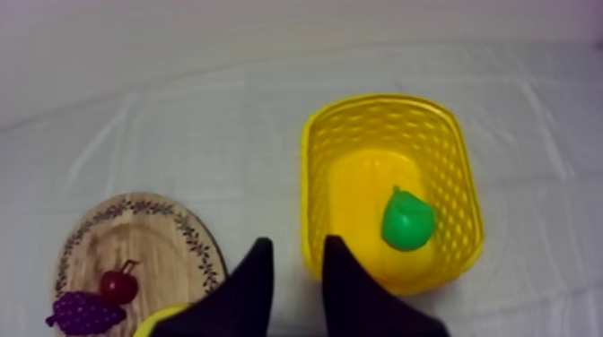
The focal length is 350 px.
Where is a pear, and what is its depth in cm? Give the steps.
Pixel: (409, 220)
Endpoints: (397, 248), (418, 199)
Apparent size = √((418 - 397)² + (248 - 199)²) = 53 px
Actual size ≈ 6.4 cm
Distance from the camera = focal length · actual size / apparent size = 350 · 6.4 / 53 = 42.3 cm
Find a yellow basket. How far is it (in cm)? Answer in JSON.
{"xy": [452, 157], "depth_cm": 38.4}
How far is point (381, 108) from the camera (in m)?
0.41
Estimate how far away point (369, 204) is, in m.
0.45
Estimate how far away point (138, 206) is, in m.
0.46
